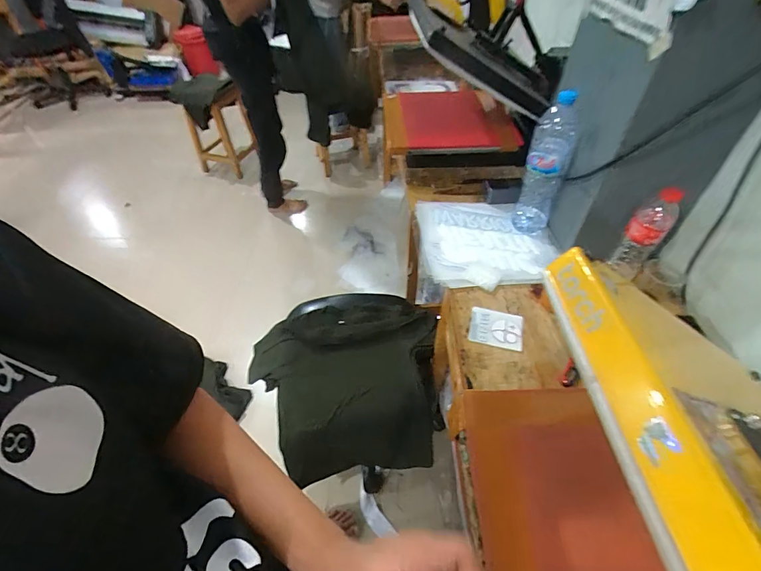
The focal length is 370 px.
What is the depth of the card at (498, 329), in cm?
75.6
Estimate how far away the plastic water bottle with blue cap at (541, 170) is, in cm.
85.5
